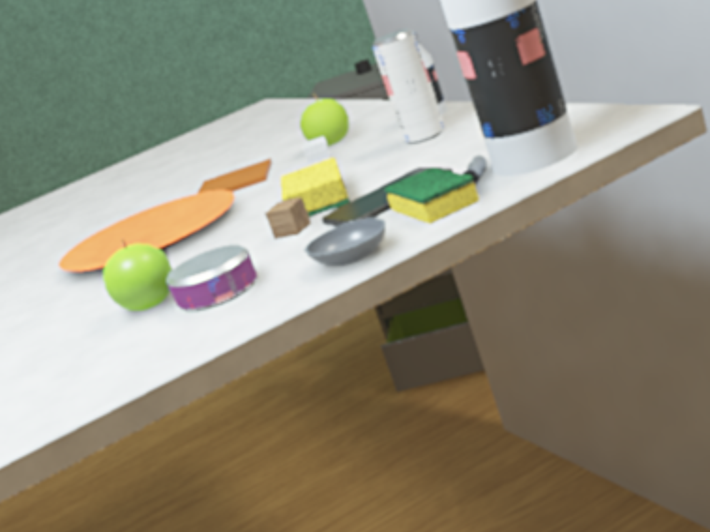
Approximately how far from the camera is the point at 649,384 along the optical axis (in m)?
1.91

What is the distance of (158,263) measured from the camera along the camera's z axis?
106.2 cm

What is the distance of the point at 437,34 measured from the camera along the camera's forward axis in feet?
6.58

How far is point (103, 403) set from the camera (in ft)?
2.90

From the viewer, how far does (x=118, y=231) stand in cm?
141.9

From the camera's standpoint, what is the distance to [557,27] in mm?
1695

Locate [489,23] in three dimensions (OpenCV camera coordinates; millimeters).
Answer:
(127, -230, 1035)

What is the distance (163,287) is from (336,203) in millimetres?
234

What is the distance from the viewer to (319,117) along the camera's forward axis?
1.48 meters

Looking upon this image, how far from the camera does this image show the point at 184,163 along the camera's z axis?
69.61 inches

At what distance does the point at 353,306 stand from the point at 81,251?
54.4cm

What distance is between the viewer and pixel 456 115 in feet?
4.69

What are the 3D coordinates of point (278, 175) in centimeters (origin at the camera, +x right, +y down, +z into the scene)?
(-10.4, -12.2, 145.5)

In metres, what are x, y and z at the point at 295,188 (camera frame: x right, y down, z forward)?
(-0.067, -0.087, 1.211)

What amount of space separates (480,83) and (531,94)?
0.05 meters
